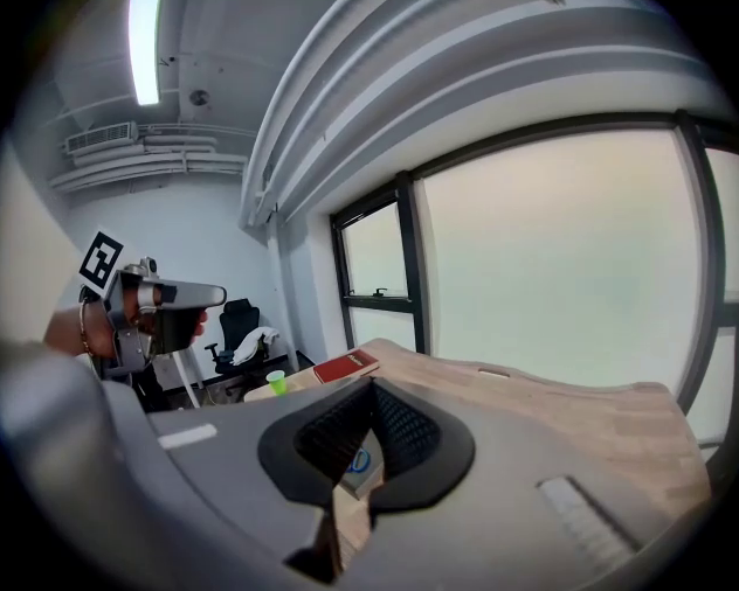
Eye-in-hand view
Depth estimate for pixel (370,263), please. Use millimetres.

The depth is 1524 millimetres.

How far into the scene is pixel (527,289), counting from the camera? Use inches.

It's about 27.1 inches away.

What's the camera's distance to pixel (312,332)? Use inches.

The depth is 77.0 inches.

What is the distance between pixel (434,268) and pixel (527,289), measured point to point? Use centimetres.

It's about 54.9 centimetres.

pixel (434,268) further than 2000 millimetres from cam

no

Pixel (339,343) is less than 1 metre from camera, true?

no

